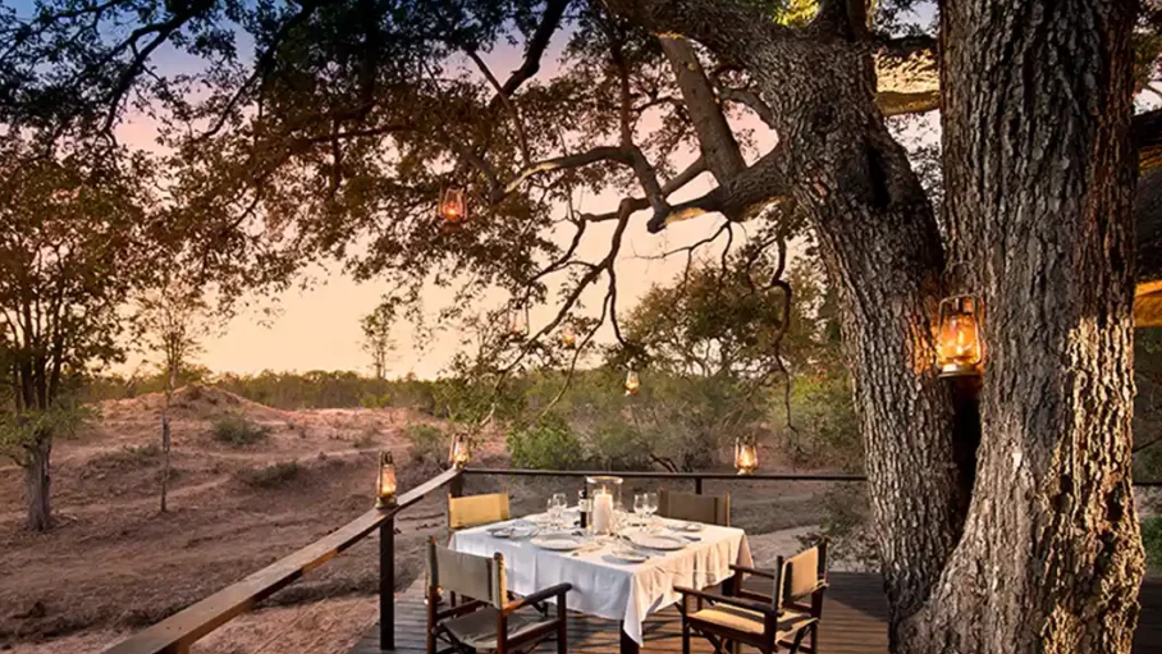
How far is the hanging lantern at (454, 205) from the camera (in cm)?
365.6
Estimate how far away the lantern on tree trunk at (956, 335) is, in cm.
221.5
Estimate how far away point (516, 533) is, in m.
3.75
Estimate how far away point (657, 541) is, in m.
3.48
